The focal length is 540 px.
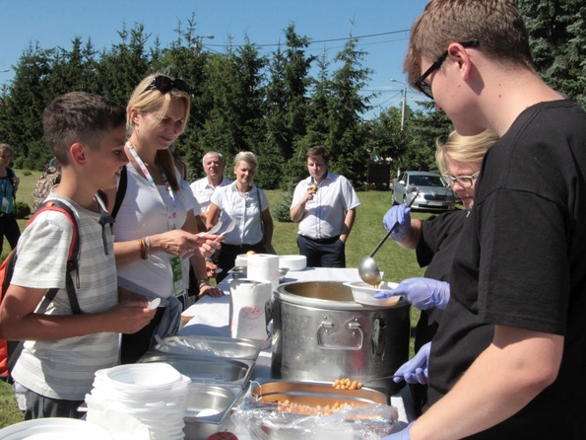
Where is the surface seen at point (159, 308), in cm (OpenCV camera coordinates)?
(-53, 35, 213)

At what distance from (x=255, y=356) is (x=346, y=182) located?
388cm

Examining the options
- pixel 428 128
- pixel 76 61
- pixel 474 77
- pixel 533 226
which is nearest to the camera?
pixel 533 226

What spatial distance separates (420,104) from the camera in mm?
18494

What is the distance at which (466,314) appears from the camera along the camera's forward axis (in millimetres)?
1142

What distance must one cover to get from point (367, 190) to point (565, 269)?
21938 millimetres

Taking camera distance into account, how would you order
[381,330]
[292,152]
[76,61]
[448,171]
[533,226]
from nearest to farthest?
[533,226], [381,330], [448,171], [292,152], [76,61]

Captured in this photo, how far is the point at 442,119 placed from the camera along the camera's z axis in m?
17.1

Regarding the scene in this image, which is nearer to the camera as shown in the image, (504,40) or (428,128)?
(504,40)

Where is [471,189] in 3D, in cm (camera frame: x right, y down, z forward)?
(67, -11, 202)

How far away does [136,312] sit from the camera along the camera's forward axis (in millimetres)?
1564

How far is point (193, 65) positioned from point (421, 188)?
42.2 ft

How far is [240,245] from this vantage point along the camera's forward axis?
16.3 ft

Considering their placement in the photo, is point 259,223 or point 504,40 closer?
point 504,40

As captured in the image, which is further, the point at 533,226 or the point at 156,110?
the point at 156,110

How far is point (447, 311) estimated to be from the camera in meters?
1.22

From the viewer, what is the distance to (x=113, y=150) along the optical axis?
1.67m

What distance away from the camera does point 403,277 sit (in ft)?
25.5

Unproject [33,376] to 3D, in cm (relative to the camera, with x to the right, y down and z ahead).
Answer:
(-77, 47, 158)

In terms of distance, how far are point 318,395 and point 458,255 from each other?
0.64 meters

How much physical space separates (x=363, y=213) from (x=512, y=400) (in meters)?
15.5

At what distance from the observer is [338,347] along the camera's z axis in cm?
153

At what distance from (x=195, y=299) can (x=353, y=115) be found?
56.2 feet
